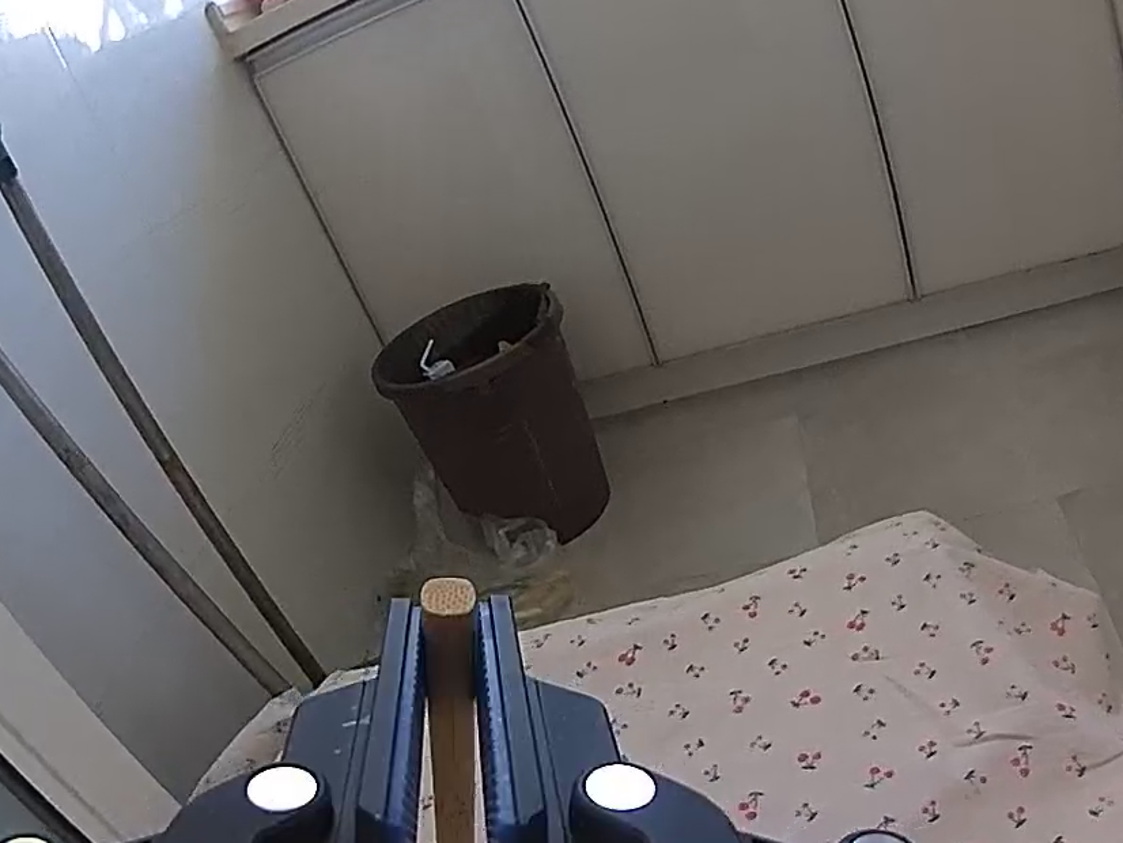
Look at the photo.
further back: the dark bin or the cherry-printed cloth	The dark bin.
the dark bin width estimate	21.4 cm.
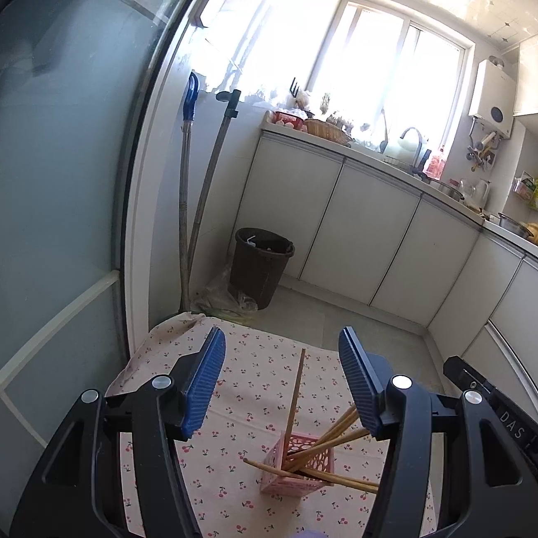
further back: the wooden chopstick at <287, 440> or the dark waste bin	The dark waste bin.
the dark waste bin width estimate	21.0 cm.
